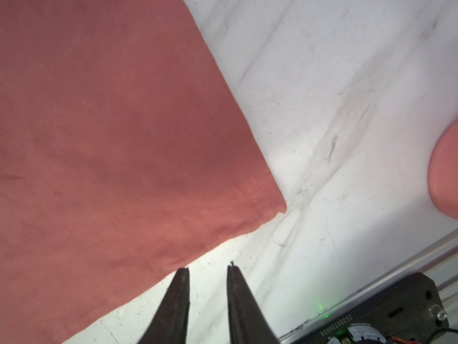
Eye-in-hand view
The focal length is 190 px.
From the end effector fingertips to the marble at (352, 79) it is 17.8 centimeters.
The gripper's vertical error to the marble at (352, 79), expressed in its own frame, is 7.9 centimeters up.
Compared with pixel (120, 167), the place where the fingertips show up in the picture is lower.
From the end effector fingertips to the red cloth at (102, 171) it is 11.0 centimeters.
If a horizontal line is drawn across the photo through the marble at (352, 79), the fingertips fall below it.
